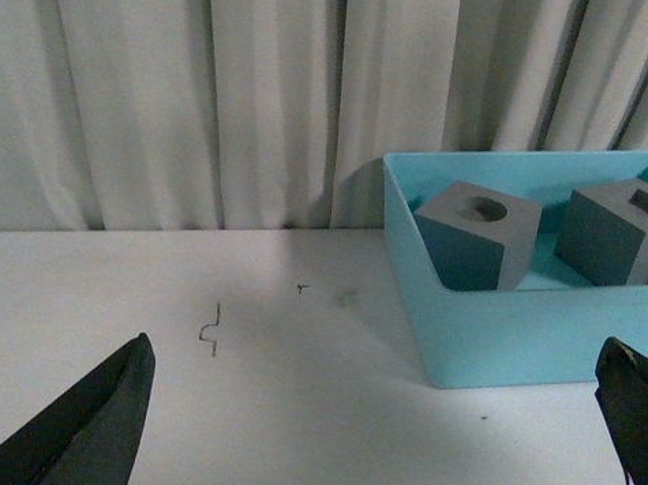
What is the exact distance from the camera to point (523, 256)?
51.1 cm

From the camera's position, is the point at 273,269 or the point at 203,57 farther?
the point at 273,269

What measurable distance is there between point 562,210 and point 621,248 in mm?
122

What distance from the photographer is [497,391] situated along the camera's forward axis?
0.438 meters

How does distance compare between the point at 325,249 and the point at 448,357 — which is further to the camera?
the point at 325,249

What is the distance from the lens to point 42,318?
0.499 m

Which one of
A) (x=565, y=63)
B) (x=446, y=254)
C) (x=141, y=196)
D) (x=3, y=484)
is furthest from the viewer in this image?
(x=141, y=196)

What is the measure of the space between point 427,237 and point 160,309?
25.8 centimetres

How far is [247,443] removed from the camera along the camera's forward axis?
15.55 inches

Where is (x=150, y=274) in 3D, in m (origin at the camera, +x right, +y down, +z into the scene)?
(-0.178, 0.033, 0.557)

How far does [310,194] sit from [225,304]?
16.2 centimetres

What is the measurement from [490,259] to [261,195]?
0.259 meters

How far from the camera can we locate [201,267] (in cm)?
57.0

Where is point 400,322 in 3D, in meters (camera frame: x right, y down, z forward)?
(0.070, 0.073, 0.504)

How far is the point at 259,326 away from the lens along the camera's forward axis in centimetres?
49.8

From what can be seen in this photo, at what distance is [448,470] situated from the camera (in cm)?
37.9

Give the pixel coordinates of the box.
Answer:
[561, 330]

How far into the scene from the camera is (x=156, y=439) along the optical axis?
0.395 m
